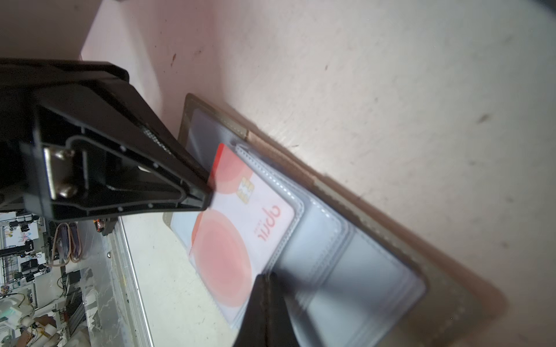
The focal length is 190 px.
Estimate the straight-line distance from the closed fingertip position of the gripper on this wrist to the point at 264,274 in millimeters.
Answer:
8

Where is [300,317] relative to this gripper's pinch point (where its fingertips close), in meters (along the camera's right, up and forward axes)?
(0.015, -0.009, -0.008)

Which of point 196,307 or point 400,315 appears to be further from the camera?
point 196,307

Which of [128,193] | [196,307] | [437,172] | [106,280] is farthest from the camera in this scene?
[106,280]

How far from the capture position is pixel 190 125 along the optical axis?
0.133m

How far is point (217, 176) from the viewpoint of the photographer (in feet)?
0.368

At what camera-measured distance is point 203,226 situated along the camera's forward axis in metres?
0.125

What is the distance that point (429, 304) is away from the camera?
0.062 metres

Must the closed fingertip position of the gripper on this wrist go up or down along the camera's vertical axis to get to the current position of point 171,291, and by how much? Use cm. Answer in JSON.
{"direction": "down", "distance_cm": 5.7}

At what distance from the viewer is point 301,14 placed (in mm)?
78

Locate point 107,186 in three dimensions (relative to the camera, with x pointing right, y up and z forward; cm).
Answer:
(-9.4, -0.7, 11.5)

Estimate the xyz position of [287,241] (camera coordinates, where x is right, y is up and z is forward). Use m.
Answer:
(0.009, -0.028, 0.087)

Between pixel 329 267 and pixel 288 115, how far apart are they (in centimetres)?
6.2

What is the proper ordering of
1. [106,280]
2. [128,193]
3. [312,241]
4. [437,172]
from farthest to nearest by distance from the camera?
[106,280] → [128,193] → [312,241] → [437,172]

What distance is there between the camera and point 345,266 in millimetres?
73

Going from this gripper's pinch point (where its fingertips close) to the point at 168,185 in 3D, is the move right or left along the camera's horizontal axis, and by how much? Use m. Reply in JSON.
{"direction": "left", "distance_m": 0.058}

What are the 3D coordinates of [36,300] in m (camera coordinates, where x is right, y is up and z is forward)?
(-0.832, -0.431, 0.699)

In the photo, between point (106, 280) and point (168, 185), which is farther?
point (106, 280)

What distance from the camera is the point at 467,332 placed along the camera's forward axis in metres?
0.057

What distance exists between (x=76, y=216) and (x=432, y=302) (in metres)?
0.162

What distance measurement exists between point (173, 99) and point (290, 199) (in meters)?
0.129

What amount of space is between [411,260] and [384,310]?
19 millimetres

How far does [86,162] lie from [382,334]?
147mm

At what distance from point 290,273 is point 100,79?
135 mm

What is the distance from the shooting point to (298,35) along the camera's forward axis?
8.0 centimetres

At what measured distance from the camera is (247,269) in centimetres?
10.2

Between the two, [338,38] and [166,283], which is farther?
[166,283]
